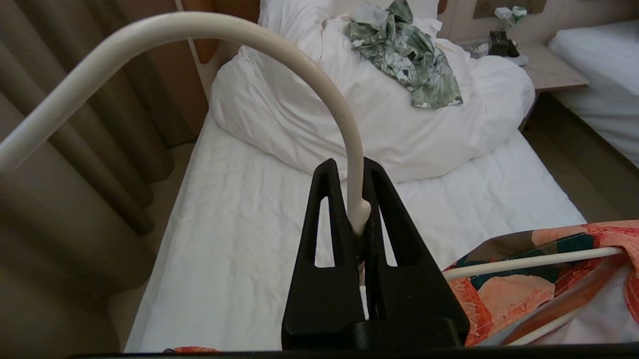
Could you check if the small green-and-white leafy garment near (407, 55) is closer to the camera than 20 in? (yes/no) No.
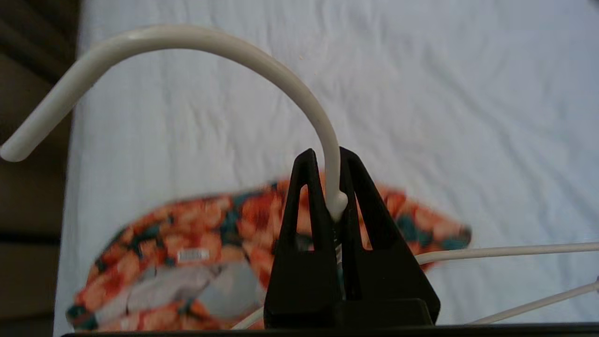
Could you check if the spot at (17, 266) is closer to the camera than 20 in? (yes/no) No.
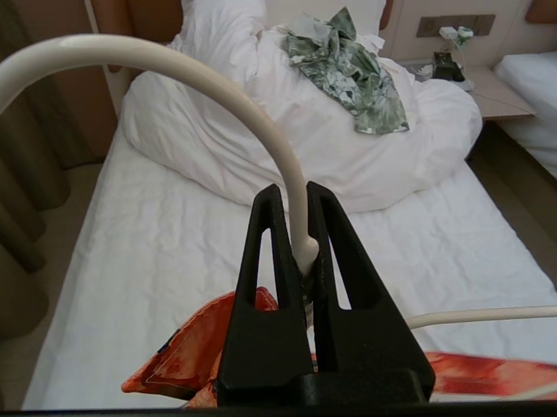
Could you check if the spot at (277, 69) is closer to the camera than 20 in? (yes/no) No.
